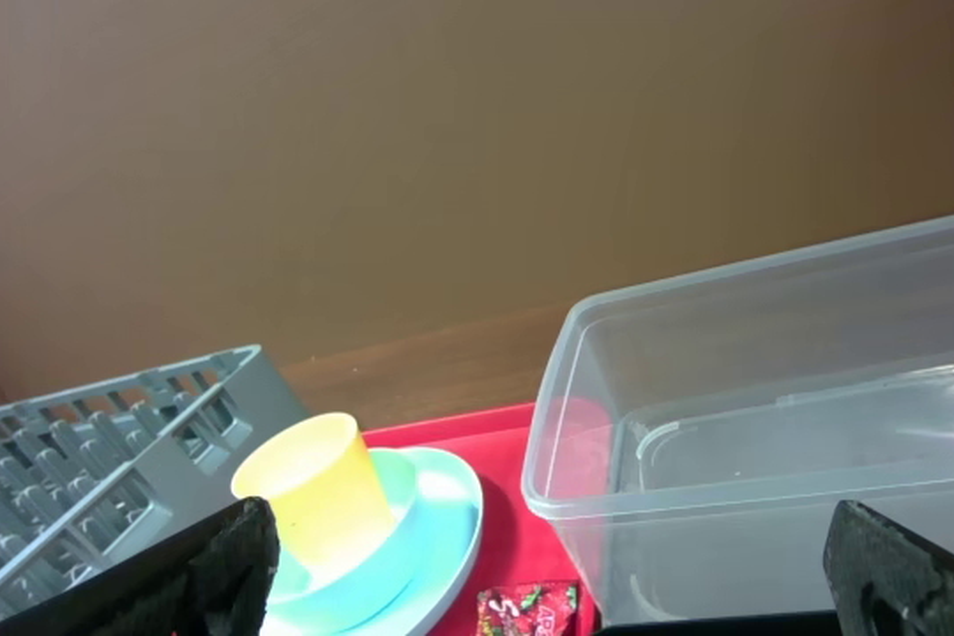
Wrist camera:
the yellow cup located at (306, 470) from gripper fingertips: 11.2 inches
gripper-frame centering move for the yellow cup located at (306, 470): left 5.7 inches and down 5.9 inches
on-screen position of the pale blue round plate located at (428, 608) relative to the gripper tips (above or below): below
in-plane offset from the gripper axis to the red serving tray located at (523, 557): left 0.7 inches and down 7.6 inches
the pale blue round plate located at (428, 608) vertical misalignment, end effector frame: down 7.5 inches
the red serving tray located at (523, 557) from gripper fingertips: 10.2 inches
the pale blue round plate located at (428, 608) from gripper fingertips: 9.5 inches
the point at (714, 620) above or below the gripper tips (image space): below
